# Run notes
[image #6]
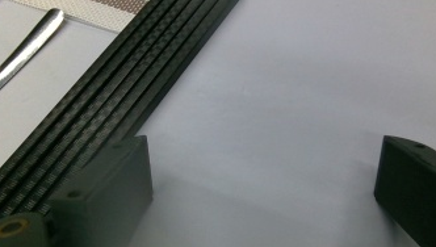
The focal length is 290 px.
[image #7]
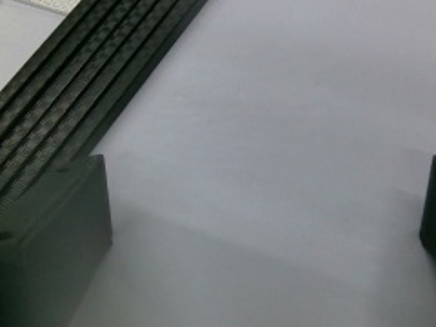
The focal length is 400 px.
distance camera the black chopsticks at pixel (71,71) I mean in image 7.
Its depth is about 12.2 centimeters.

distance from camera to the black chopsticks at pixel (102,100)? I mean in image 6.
Roughly 11.9 centimeters from the viewpoint.

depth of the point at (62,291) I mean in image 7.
7.1 centimeters or so.

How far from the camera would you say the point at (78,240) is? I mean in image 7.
The point at (78,240) sits about 7.6 centimeters away.

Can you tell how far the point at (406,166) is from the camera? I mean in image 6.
It's about 7.2 centimeters away.

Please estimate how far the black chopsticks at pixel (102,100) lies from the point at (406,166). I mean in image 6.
Best guess: 11.0 centimeters.

